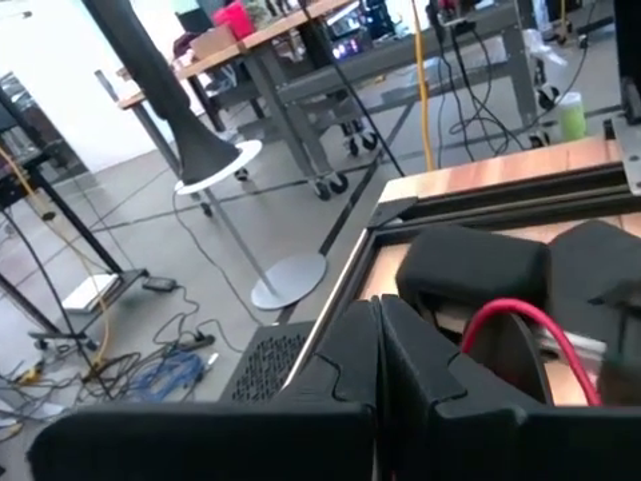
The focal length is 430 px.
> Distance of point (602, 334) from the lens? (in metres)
0.1 m
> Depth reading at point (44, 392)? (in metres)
2.2 m
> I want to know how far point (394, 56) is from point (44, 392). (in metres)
2.4 m
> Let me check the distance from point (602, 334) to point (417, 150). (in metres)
2.6 m
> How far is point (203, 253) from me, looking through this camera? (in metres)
2.8 m
